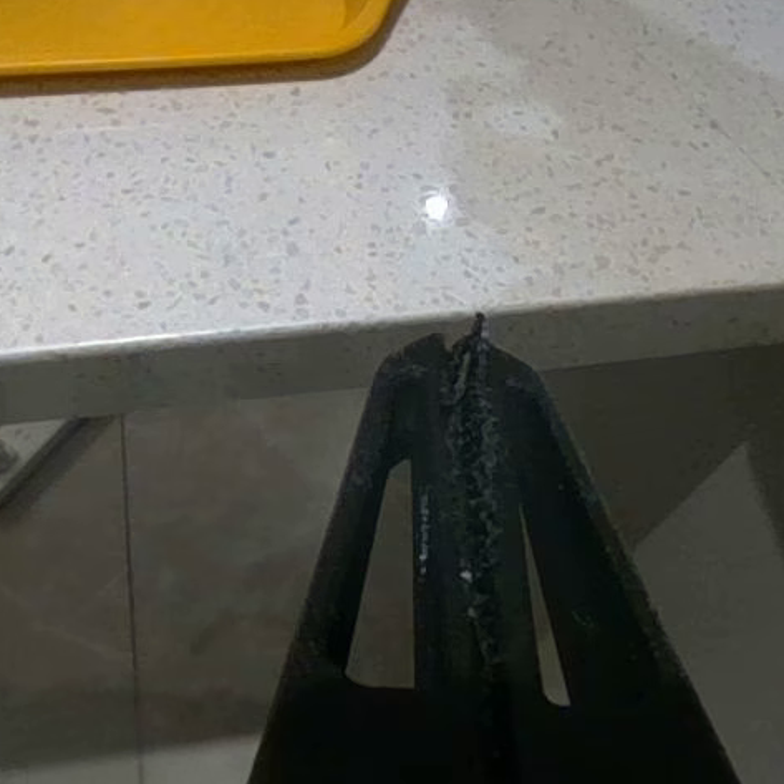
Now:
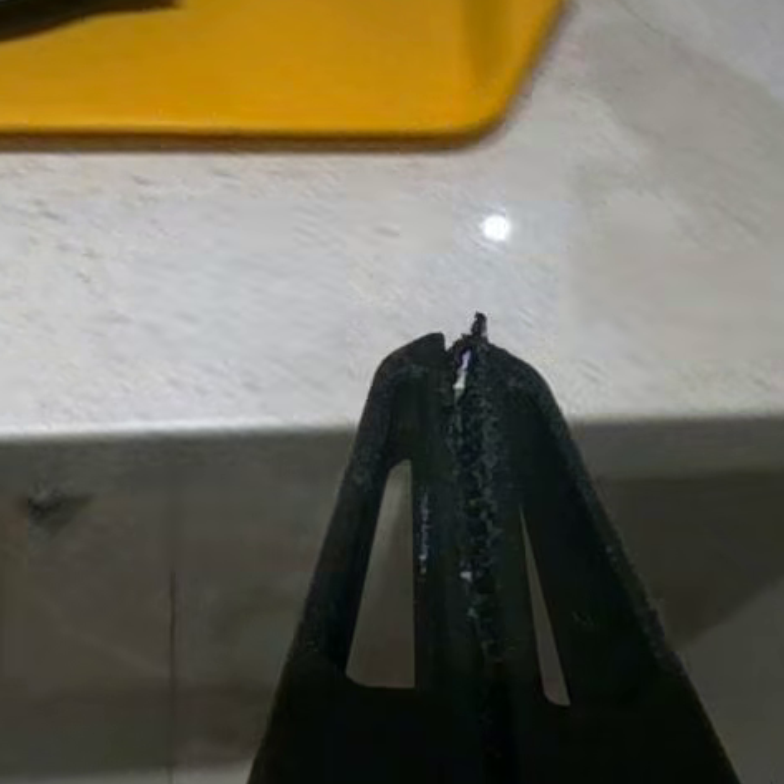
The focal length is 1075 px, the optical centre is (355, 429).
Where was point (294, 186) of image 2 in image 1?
[177, 117]
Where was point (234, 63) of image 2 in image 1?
[114, 7]
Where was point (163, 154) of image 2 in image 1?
[48, 96]
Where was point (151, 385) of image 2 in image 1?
[46, 309]
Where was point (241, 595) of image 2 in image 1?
[197, 574]
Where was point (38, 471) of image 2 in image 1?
out of view
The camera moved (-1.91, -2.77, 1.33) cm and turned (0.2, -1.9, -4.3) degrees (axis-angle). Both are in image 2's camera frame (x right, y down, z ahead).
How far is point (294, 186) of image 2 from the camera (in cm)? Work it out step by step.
Match in image 1: (177, 117)
Lens distortion: small
Without the rotation = (177, 117) rotated by (-0.2, 1.9, 4.3) degrees = (237, 111)
Disparity in y = 111 - 186 = -75 px
Pixels from centre = 111 - 429 = -318 px
Depth = (focal length * move down - pixels from centre * move ahead) / disparity = (1075 * (-2.77) - (-318) * 1.33) / (-75) = (-2977.75 - (-422.94)) / (-75) = -2554.81 / (-75) = 34.1 cm
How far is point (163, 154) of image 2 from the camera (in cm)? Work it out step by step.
Match in image 1: (48, 96)
Lens distortion: small
Without the rotation = (48, 96) rotated by (-0.2, 1.9, 4.3) degrees = (112, 82)
Disparity in y = 82 - 154 = -72 px
Pixels from centre = 82 - 429 = -347 px
Depth = (focal length * move down - pixels from centre * move ahead) / disparity = (1075 * (-2.77) - (-347) * 1.33) / (-72) = (-2977.75 - (-461.51)) / (-72) = -2516.24 / (-72) = 34.9 cm
